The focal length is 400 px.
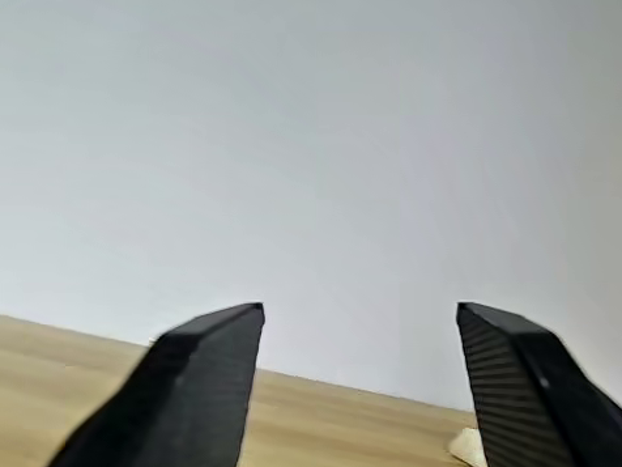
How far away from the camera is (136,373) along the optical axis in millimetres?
64

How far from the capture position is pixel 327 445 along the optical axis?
1.483 ft

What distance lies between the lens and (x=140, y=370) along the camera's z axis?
0.064 metres

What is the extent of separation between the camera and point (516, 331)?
0.070 metres

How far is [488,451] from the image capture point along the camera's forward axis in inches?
3.08

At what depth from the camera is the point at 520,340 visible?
6.7 centimetres

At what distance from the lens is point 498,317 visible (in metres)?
0.080
